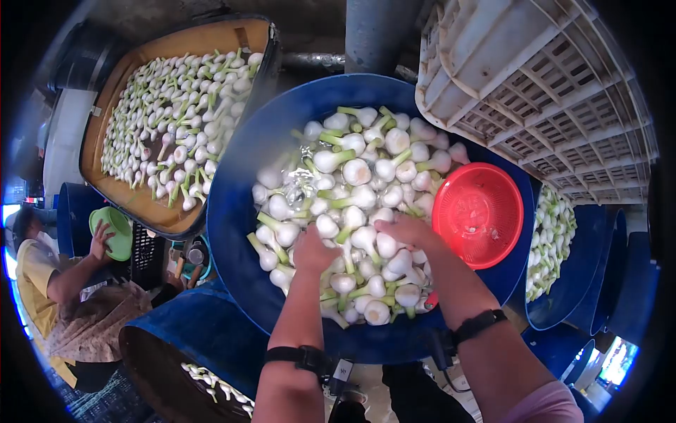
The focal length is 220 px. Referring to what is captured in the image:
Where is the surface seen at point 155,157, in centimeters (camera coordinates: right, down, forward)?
(-67.6, -21.4, 58.8)

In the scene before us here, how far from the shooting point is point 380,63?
40.4cm

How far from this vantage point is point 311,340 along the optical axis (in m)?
0.260

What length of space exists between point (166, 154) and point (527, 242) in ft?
3.577

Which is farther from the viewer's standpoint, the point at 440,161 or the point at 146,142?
the point at 146,142

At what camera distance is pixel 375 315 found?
0.426m

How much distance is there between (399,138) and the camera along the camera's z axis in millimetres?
439

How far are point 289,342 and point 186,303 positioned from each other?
331 mm

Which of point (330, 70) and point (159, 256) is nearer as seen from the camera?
point (330, 70)

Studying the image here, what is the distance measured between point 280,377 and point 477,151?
571mm

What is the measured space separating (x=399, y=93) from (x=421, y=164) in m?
0.173

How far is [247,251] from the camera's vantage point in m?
0.478

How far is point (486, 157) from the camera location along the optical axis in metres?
0.395

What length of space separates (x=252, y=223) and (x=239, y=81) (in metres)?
0.489

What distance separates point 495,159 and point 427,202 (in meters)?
0.197

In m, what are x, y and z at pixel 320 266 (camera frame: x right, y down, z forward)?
(-0.024, 0.090, 0.361)

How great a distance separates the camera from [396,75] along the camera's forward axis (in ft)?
1.979

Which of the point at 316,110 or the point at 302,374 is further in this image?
the point at 316,110

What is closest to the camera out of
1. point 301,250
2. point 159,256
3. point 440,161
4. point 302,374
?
point 302,374

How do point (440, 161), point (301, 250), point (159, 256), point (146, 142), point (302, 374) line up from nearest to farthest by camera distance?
point (302, 374) < point (301, 250) < point (440, 161) < point (146, 142) < point (159, 256)

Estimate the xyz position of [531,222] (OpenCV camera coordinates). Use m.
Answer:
(0.417, 0.018, 0.315)

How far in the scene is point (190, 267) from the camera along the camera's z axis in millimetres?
699

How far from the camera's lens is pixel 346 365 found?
24.6 cm
